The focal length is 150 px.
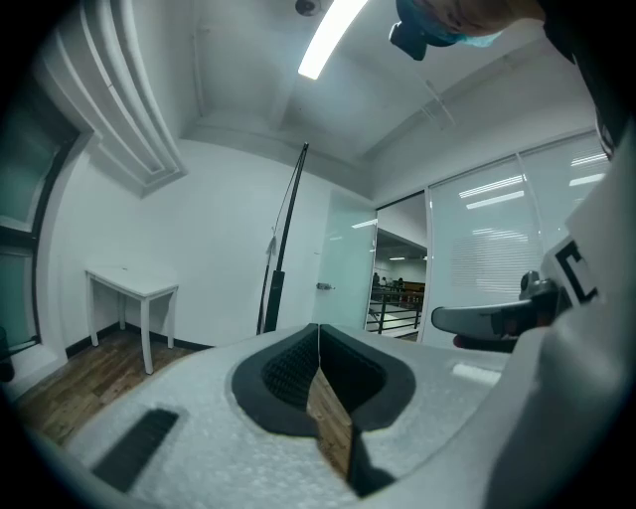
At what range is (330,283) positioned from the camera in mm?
1926

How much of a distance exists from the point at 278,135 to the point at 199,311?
2.641 meters

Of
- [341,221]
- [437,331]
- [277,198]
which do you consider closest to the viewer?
[437,331]

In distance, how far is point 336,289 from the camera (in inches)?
76.79

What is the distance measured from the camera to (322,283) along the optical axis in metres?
1.850

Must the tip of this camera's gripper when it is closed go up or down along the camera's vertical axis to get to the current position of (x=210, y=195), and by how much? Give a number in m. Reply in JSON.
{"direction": "up", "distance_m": 0.723}

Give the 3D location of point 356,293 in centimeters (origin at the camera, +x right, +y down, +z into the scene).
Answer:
(53.3, 59.5, 205.8)

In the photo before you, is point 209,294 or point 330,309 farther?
point 330,309

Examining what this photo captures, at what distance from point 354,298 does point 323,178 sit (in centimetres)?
179.4

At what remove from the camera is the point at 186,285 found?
131.5 cm

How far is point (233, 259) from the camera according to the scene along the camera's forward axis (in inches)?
60.72

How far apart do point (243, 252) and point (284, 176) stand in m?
1.108

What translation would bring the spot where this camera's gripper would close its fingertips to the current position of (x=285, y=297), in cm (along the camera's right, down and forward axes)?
(-39.9, 48.8, 159.9)

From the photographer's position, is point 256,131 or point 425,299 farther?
point 256,131

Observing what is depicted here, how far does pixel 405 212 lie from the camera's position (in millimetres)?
2930

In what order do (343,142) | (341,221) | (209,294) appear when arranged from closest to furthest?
(209,294)
(341,221)
(343,142)

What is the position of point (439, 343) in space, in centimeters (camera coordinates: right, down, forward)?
(118.9, 90.1, 110.1)

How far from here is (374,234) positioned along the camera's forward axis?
2.290 metres

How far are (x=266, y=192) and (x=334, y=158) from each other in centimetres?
138.0

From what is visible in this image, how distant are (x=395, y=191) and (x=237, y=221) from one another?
227.2 cm

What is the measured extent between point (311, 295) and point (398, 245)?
256.2 cm

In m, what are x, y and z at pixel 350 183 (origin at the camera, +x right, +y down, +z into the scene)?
(0.531, -1.160, 2.372)

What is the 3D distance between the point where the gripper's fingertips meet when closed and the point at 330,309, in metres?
1.925

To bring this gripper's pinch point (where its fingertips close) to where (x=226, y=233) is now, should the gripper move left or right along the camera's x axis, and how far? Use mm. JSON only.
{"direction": "left", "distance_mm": 1055}

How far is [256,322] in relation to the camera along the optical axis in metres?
1.567

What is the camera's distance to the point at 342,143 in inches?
93.10

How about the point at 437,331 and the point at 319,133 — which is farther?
the point at 319,133
